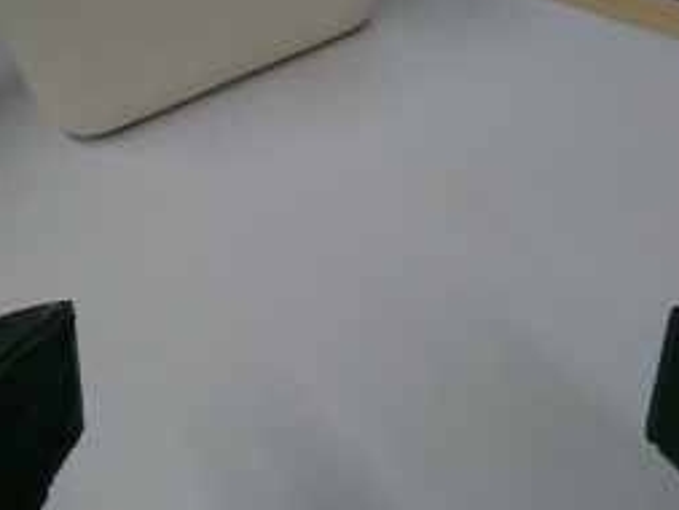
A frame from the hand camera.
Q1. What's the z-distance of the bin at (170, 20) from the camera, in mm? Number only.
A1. 334

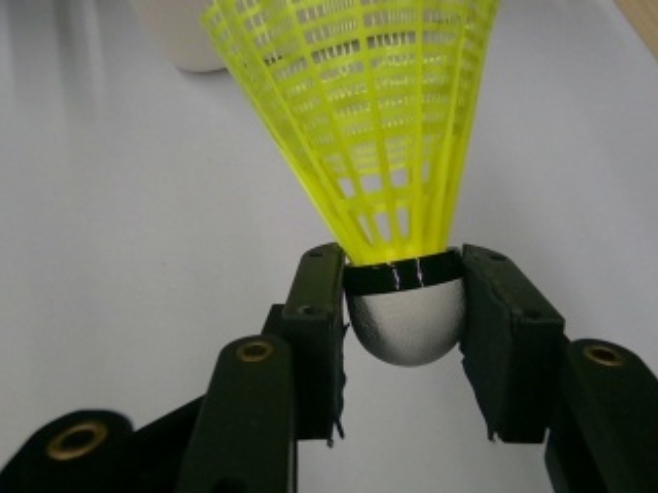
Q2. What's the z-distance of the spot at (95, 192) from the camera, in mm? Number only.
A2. 288

